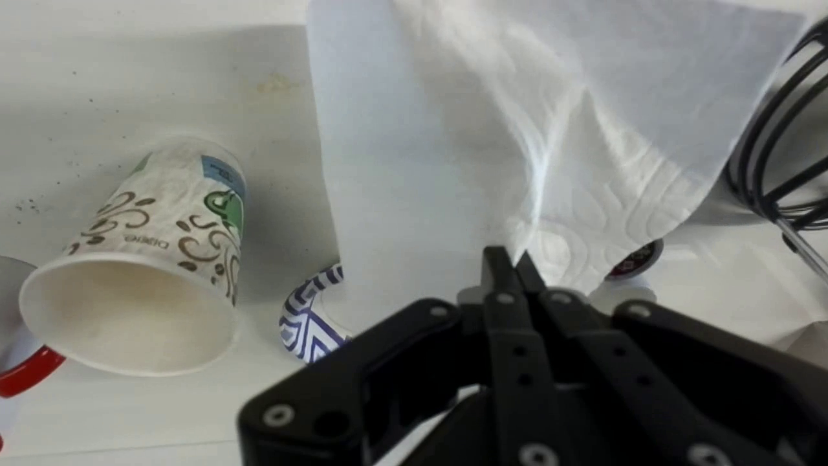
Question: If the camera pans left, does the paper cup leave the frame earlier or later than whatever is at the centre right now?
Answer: later

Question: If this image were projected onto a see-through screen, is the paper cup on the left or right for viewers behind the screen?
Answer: right

